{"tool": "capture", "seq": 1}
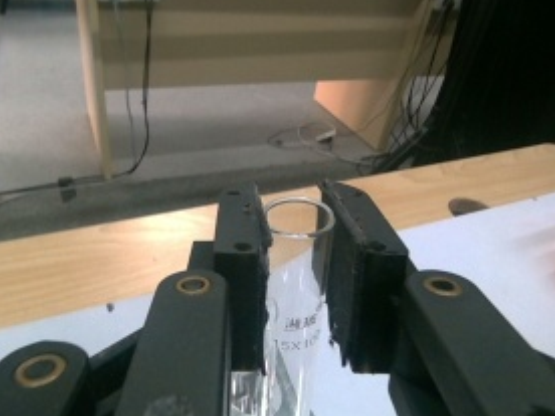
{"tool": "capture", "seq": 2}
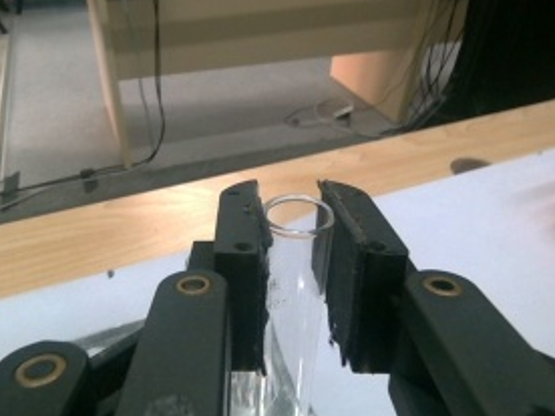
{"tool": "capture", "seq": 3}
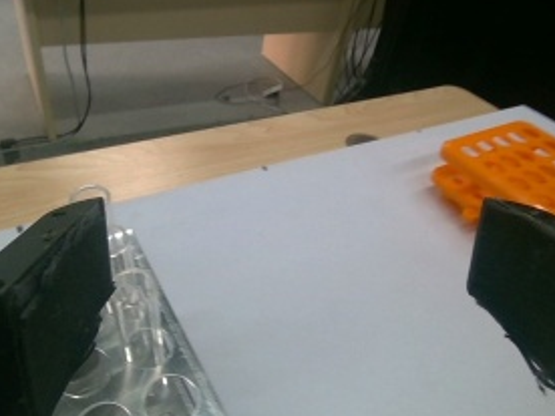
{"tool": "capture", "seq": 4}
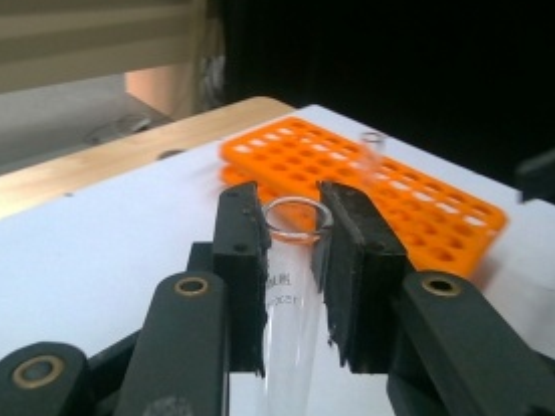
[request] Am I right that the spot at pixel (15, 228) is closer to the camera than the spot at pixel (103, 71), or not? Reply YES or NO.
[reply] YES
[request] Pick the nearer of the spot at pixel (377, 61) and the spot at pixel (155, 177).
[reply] the spot at pixel (155, 177)
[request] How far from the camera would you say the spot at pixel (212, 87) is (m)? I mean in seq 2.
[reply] The spot at pixel (212, 87) sits about 2.14 metres away.
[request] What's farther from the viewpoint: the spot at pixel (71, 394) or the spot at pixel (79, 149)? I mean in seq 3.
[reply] Farther: the spot at pixel (79, 149)
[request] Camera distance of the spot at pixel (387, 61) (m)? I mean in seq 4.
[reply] The camera is 1.23 metres from the spot at pixel (387, 61).
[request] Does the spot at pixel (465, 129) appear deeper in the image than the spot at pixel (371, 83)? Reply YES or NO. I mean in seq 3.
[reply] NO
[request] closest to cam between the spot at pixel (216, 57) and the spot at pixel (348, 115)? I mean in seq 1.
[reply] Closer: the spot at pixel (216, 57)
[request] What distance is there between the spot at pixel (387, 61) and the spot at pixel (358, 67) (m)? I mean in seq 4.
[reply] Roughly 0.10 metres in a straight line.
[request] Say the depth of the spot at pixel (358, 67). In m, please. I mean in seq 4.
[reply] Roughly 1.31 metres.
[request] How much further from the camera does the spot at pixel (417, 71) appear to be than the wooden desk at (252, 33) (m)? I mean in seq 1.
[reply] By about 0.31 metres.
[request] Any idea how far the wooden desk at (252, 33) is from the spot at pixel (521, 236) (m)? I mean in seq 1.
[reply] My estimate is 1.26 metres.
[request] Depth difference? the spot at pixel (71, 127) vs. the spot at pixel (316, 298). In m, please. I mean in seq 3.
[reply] Something like 1.25 metres.
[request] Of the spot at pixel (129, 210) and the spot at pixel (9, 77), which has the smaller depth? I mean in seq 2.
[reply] The spot at pixel (129, 210) sits closer.
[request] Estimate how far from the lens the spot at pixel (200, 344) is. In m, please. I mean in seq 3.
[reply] About 0.25 metres.
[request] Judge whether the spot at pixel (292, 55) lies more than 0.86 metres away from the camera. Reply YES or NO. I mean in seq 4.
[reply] YES
